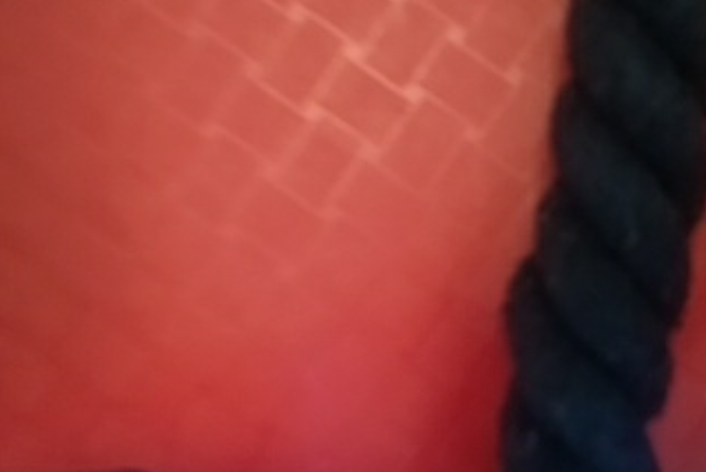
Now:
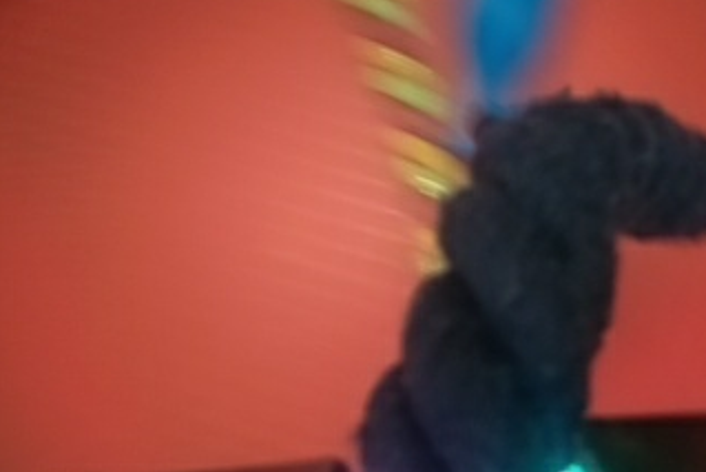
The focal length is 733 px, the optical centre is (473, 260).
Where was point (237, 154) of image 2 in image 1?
out of view
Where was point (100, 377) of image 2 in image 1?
out of view
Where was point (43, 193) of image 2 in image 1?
out of view
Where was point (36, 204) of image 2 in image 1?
out of view
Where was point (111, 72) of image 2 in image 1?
out of view
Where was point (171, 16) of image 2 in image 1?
out of view
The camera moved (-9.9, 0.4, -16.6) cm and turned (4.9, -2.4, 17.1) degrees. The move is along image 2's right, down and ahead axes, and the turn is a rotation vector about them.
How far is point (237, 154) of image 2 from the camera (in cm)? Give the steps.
Same point in image 1: out of view, so can't triangulate
Estimated depth ~ 25.3 cm
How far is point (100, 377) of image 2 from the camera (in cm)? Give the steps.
Same point in image 1: out of view, so can't triangulate
Estimated depth ~ 25.0 cm
